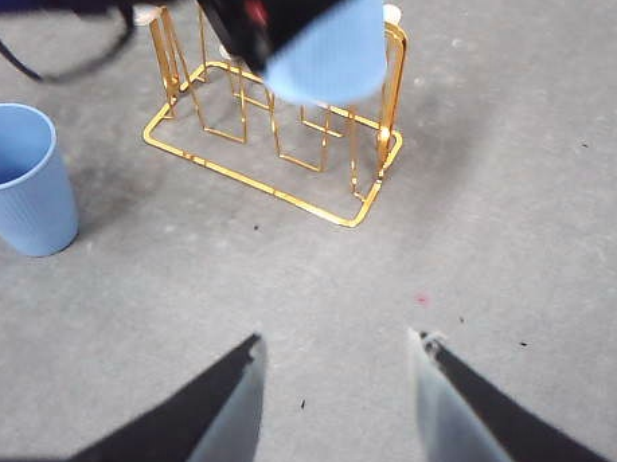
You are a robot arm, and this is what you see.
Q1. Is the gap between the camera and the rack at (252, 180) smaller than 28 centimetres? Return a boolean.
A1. False

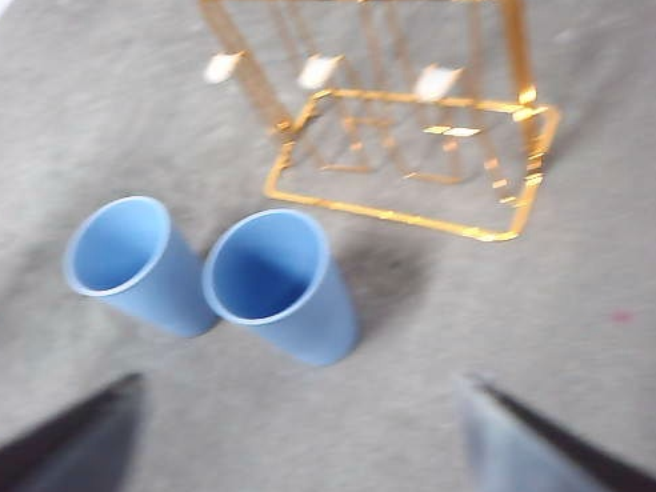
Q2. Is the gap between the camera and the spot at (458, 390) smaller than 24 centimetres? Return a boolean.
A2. False

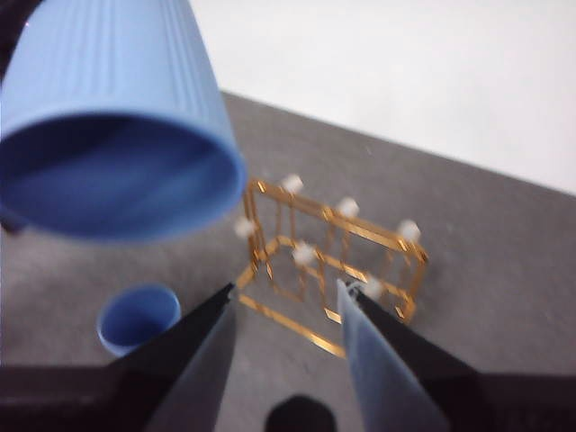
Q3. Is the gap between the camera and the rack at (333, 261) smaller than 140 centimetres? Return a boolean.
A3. True

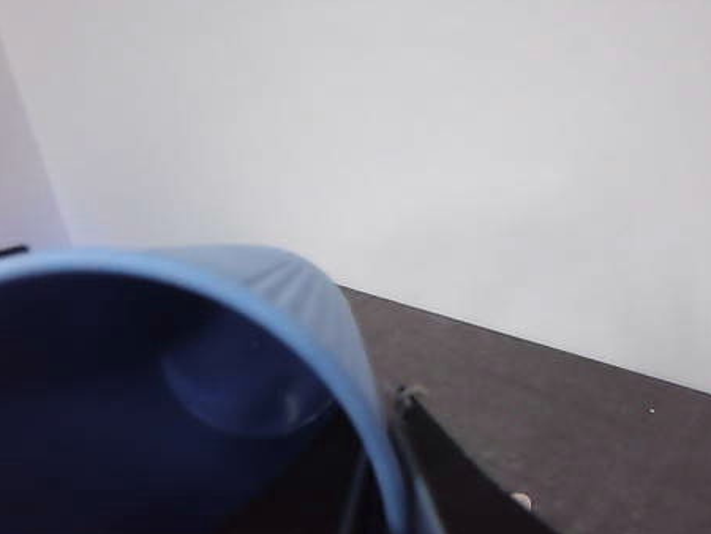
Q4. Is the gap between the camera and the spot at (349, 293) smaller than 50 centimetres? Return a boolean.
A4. False

